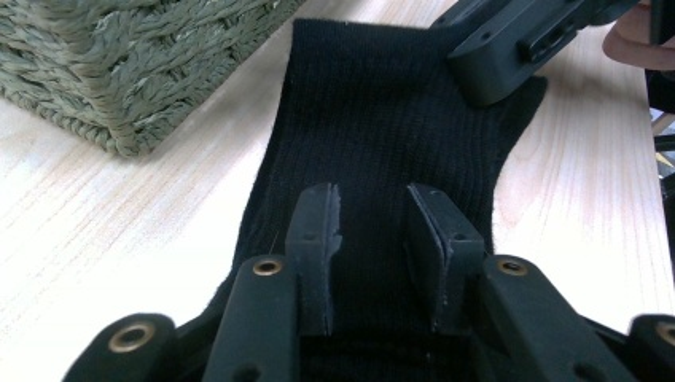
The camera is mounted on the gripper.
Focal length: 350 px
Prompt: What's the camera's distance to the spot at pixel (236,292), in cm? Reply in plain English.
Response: The camera sees the spot at pixel (236,292) at a depth of 6.3 centimetres.

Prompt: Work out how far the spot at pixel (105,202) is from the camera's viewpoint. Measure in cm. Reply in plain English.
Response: Along the camera's viewing axis, the spot at pixel (105,202) is 10.8 centimetres out.

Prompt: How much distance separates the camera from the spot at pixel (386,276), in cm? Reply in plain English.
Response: From the lens, the spot at pixel (386,276) is about 9.3 centimetres away.

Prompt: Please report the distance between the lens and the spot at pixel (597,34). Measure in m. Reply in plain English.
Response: The estimated depth of the spot at pixel (597,34) from the camera is 0.233 metres.

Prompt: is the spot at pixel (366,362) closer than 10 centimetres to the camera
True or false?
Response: true

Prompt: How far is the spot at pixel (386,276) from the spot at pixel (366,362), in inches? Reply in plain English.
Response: The 3D distance between the spot at pixel (386,276) and the spot at pixel (366,362) comes to 0.9 inches.

